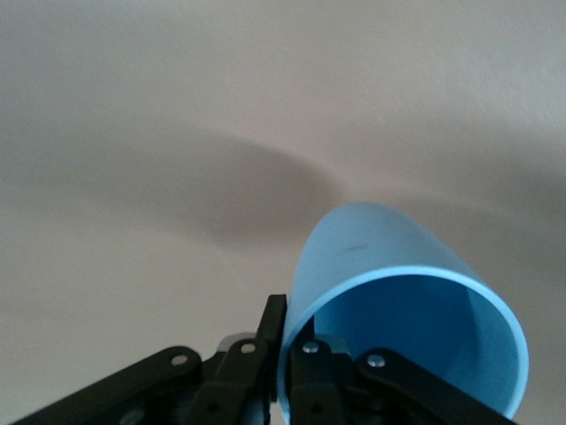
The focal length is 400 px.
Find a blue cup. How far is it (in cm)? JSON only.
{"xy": [404, 315], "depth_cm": 19.3}
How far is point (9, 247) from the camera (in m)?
0.287
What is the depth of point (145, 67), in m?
0.250
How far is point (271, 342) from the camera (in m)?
0.127
